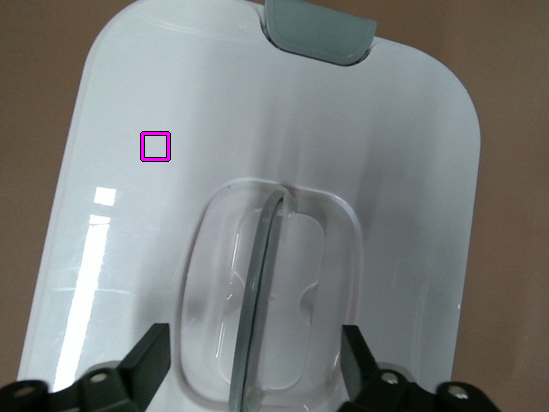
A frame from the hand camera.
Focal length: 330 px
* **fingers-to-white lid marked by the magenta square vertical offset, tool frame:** 4 inches up
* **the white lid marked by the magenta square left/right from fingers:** 2 inches to the left
